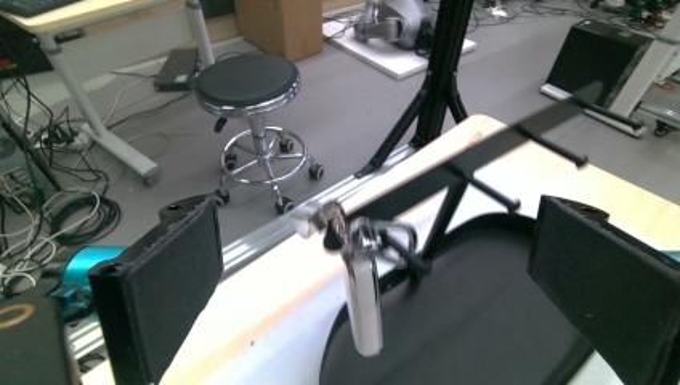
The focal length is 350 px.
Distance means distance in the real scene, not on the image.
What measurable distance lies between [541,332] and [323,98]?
1601 mm

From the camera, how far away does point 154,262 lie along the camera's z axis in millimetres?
64

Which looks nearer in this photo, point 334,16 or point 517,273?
point 517,273

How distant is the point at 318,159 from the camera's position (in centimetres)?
144.9

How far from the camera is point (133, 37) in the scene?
4.746 ft

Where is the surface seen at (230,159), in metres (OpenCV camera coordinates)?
(-0.427, -0.128, 1.349)

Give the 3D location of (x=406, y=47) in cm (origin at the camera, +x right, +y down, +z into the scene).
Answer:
(40.1, -87.8, 209.9)

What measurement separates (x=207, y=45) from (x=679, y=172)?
6.877 feet

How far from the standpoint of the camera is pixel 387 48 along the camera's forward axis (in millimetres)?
2113

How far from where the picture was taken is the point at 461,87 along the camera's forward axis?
1.876m

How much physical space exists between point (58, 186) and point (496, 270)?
1533 mm

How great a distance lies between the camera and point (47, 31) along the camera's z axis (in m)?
0.871

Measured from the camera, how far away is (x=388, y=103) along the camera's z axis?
1750 millimetres

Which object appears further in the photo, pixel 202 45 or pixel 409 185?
pixel 202 45

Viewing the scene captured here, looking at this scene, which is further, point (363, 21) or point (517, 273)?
point (363, 21)

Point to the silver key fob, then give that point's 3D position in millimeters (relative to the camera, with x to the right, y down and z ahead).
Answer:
(361, 295), at (11, 52, 174)

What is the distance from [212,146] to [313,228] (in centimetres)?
145.7

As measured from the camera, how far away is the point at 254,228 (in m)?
1.203
